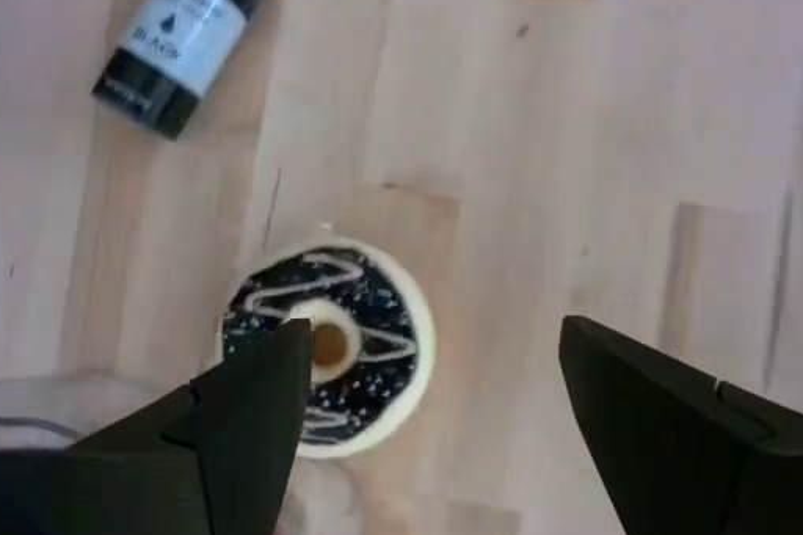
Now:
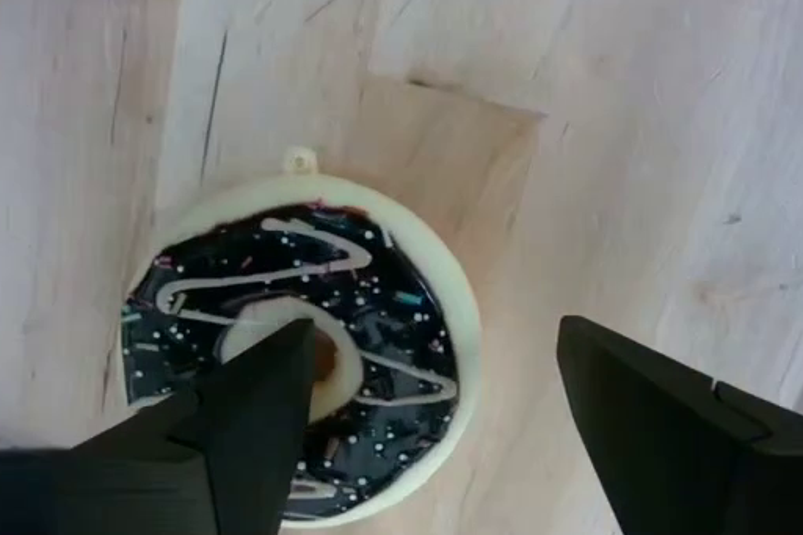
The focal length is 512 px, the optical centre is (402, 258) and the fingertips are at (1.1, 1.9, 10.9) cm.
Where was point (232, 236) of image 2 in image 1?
[287, 265]
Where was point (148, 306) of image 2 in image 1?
[240, 307]
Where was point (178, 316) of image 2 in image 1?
[256, 313]
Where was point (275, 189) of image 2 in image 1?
[309, 242]
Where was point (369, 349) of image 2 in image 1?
[364, 324]
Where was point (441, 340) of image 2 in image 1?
[404, 317]
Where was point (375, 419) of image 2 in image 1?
[369, 370]
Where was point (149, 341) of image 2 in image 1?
[240, 328]
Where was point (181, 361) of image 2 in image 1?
[256, 339]
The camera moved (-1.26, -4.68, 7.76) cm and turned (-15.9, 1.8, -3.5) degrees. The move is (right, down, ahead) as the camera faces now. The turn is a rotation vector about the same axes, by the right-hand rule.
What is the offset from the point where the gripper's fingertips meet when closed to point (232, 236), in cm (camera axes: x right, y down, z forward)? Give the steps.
Same point in image 1: (287, 265)
Lens distortion: small
With the camera's turn undone = (287, 265) rotated by (15.9, -1.8, 3.5) degrees = (269, 111)
Parallax in y = 111 - 236 = -125 px
Pixels from centre = 111 - 258 = -147 px
Depth = (focal length * move down - pixels from centre * move ahead) / parallax = (512 * (-4.68) - (-147) * 7.76) / (-125) = (-2396.16 - (-1140.72)) / (-125) = -1255.44 / (-125) = 10.0 cm
Right of the camera = (x - centre x) * depth / focal length = (232 - 402) * 10.0 / 512 = -3.3 cm
Down from the camera = (y - centre y) * depth / focal length = (236 - 258) * 10.0 / 512 = -0.4 cm
Offset = (right, down, depth) - fingertips = (-3.3, -0.4, 10.0) - (1.1, 1.9, 10.9) = (-4.4, -2.3, -0.9) cm
If I closed now, would that point be between the fingertips? no
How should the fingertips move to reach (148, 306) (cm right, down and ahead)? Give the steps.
Same point in image 1: (240, 307)
Lens distortion: small
With the camera's turn undone = (240, 307) rotated by (15.9, -1.8, 3.5) degrees = (221, 153)
Parallax in y = 153 - 306 = -153 px
Pixels from centre = 153 - 258 = -105 px
Depth = (focal length * move down - pixels from centre * move ahead) / parallax = (512 * (-4.68) - (-105) * 7.76) / (-153) = (-2396.16 - (-814.8)) / (-153) = -1581.36 / (-153) = 10.3 cm
Right of the camera = (x - centre x) * depth / focal length = (148 - 402) * 10.3 / 512 = -5.1 cm
Down from the camera = (y - centre y) * depth / focal length = (306 - 258) * 10.3 / 512 = 1.0 cm
Offset = (right, down, depth) - fingertips = (-5.1, 1.0, 10.3) - (1.1, 1.9, 10.9) = (-6.2, -0.9, -0.6) cm
If I closed now, would that point be between the fingertips? no
